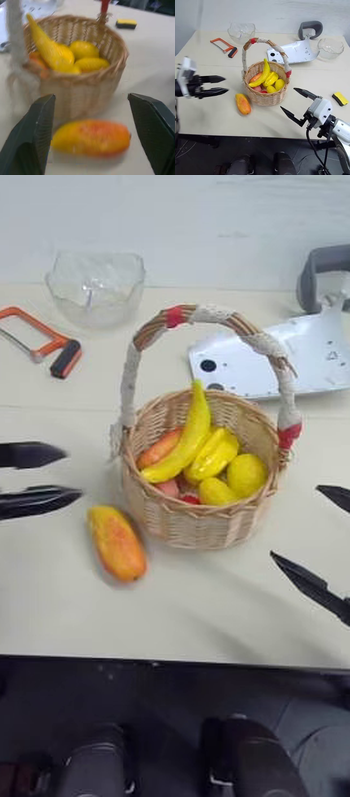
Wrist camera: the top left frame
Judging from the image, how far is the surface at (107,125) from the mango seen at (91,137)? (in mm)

32 mm

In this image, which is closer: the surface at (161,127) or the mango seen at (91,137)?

the surface at (161,127)

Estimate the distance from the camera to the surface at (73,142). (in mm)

193 mm

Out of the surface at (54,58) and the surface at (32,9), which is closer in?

the surface at (54,58)

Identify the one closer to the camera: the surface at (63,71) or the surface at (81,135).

the surface at (81,135)

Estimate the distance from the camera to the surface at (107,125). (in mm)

213 mm

